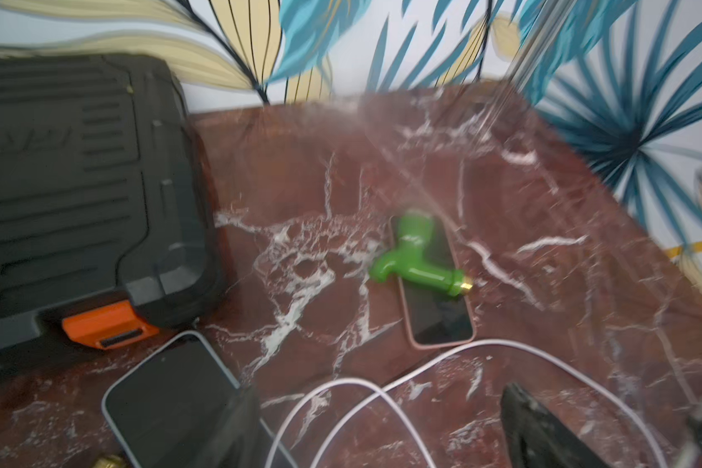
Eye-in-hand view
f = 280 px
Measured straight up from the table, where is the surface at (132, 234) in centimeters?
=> Around 7.8 centimeters
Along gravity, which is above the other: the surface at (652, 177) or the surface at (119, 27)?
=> The surface at (119, 27)
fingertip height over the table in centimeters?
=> Around 18.0 centimeters
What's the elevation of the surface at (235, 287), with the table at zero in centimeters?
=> Around 0.0 centimeters
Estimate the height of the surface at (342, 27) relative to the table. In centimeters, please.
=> Around 8.3 centimeters
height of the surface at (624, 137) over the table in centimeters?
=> Around 4.0 centimeters
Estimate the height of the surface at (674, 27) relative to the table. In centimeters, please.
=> Around 17.6 centimeters
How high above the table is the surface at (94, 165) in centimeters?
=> Around 7.8 centimeters
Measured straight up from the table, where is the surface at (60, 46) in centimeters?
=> Around 7.4 centimeters
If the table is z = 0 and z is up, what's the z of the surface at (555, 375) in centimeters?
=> Around 0.0 centimeters
